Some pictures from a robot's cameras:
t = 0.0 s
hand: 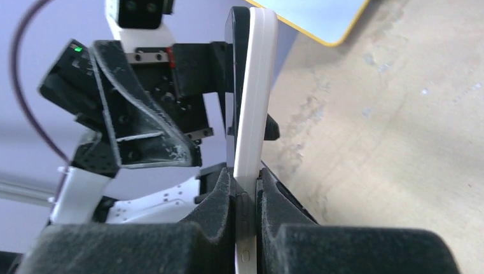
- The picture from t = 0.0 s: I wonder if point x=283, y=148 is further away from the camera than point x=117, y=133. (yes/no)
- yes
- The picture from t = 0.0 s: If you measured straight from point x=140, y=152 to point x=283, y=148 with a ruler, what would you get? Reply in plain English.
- The actual distance between point x=140, y=152 and point x=283, y=148 is close to 38.7 cm.
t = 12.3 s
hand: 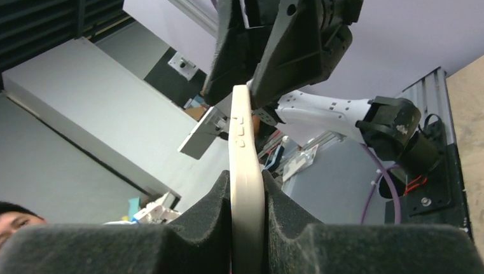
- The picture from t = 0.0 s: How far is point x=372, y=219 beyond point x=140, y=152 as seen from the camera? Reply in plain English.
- Along the viewing axis, point x=372, y=219 lies beyond point x=140, y=152 by 11.2 cm.
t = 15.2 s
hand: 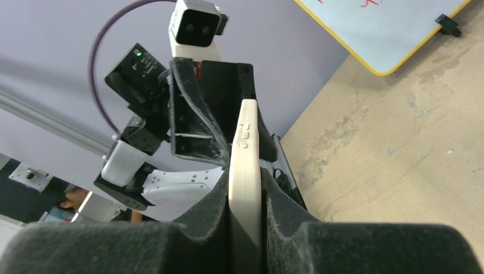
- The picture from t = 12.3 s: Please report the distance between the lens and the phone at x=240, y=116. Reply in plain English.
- The z-distance from the camera to the phone at x=240, y=116 is 14.6 cm.
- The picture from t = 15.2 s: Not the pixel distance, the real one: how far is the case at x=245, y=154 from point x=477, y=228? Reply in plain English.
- From the case at x=245, y=154 to point x=477, y=228 it is 29.1 cm.
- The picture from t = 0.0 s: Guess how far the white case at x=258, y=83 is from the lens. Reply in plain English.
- The estimated depth of the white case at x=258, y=83 from the camera is 11.0 cm.
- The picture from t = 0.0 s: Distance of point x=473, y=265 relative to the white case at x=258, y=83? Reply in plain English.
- From the white case at x=258, y=83 to point x=473, y=265 it is 26.6 cm.
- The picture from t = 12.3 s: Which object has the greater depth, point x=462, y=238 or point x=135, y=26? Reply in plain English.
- Given point x=462, y=238 and point x=135, y=26, the farther one from the lens is point x=135, y=26.
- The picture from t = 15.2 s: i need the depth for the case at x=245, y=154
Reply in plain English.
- The distance between the lens and the case at x=245, y=154 is 11.2 cm.
